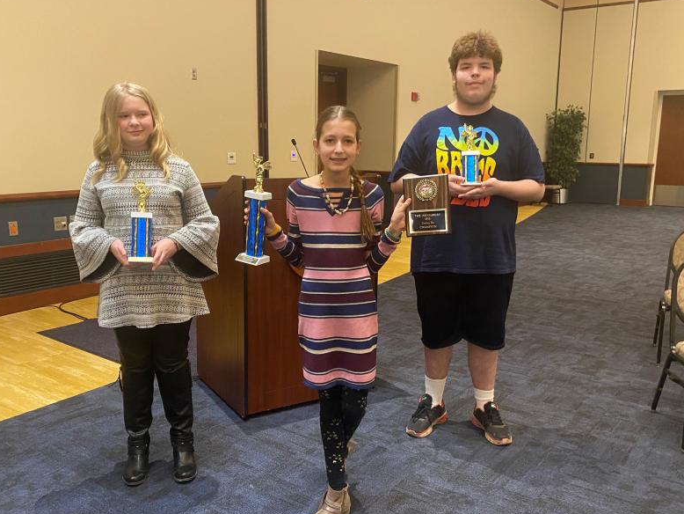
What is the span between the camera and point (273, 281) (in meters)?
2.65

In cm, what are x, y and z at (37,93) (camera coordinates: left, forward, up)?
(217, 430, 116)

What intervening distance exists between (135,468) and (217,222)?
3.06ft

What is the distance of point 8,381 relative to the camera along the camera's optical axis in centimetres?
310

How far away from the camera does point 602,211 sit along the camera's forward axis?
1124 centimetres

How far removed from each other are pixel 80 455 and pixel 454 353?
85.2 inches

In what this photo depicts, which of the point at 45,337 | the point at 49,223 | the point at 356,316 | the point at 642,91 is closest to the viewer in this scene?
the point at 356,316

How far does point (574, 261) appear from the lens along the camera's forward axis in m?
6.61

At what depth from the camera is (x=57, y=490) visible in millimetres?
2102

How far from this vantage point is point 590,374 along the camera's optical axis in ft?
10.9

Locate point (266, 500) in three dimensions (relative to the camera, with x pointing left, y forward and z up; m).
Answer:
(0.26, 2.07, -0.83)

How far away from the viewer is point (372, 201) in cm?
181

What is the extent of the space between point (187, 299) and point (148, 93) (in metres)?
0.70

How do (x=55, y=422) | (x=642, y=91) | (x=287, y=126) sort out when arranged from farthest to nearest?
(x=642, y=91) → (x=287, y=126) → (x=55, y=422)

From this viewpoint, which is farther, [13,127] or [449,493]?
[13,127]

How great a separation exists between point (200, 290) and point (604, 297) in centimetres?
393

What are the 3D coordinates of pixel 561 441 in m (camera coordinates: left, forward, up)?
(-0.92, 2.54, -0.77)

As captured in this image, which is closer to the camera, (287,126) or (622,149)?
(287,126)

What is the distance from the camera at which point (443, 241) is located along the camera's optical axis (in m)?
2.28

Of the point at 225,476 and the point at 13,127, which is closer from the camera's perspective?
the point at 225,476

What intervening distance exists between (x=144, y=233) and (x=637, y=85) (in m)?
12.3

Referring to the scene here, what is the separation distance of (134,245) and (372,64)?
6678mm

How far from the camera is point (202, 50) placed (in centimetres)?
540
